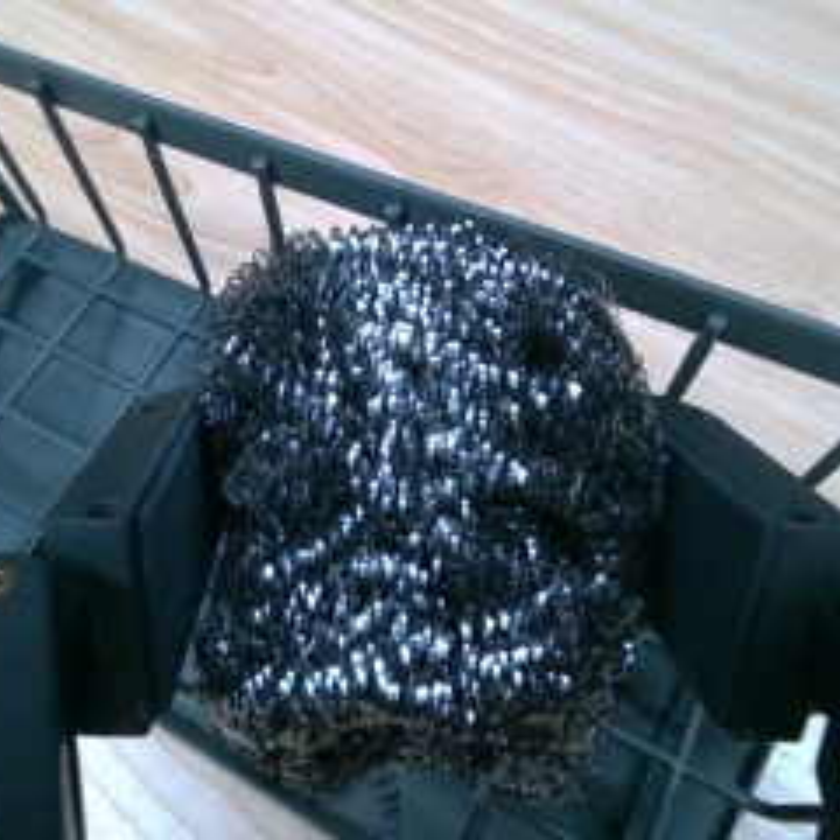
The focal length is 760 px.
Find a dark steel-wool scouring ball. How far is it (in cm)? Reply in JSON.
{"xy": [432, 421], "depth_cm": 7.0}
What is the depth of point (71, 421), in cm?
19.7
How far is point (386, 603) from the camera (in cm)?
6.7
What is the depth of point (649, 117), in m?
0.271
